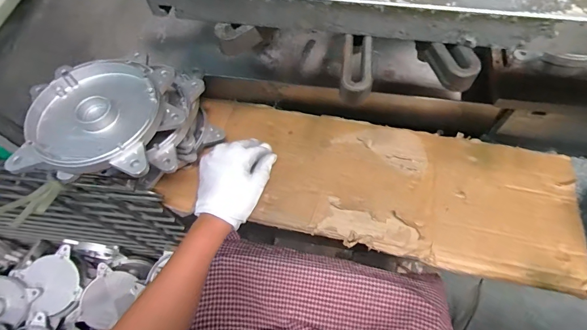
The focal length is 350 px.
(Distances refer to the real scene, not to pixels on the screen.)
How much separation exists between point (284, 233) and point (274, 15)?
2.969ft

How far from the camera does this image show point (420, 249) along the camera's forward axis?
477 millimetres

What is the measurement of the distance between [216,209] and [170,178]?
105 millimetres

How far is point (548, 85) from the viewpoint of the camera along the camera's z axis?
457 millimetres

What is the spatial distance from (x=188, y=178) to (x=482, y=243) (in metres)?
0.43

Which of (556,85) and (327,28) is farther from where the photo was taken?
(556,85)

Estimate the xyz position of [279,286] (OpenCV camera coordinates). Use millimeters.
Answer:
(-26, 223, 653)

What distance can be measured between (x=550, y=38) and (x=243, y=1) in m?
0.29

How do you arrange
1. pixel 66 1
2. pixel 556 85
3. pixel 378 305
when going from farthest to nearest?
pixel 378 305 > pixel 66 1 > pixel 556 85

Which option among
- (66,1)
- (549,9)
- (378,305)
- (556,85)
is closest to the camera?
(549,9)

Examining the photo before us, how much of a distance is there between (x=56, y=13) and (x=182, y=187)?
303mm

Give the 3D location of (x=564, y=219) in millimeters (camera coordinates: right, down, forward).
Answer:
(378, 76, 488)

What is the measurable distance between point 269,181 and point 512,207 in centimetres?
35.3

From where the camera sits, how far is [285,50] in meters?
0.59

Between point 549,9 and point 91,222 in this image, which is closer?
point 549,9

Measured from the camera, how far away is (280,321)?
627 mm

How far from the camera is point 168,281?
1.418 feet

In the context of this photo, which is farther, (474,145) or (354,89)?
(474,145)

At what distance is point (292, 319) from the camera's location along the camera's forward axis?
24.84 inches

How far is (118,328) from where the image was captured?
1.327ft

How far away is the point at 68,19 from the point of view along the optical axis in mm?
525

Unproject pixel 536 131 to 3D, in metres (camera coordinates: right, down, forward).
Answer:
(0.375, -0.053, 0.537)

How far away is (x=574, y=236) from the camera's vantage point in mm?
474
